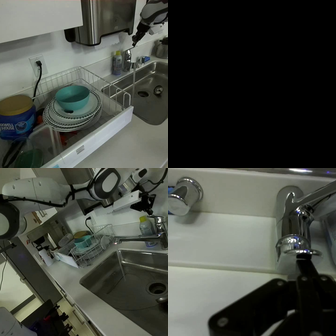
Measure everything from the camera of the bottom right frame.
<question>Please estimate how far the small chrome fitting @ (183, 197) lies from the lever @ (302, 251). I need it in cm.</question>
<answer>24.0 centimetres</answer>
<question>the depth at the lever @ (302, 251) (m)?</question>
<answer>0.221 metres</answer>
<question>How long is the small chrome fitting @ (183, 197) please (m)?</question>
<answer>0.082 metres</answer>
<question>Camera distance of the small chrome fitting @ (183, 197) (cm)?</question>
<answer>31.0 centimetres</answer>
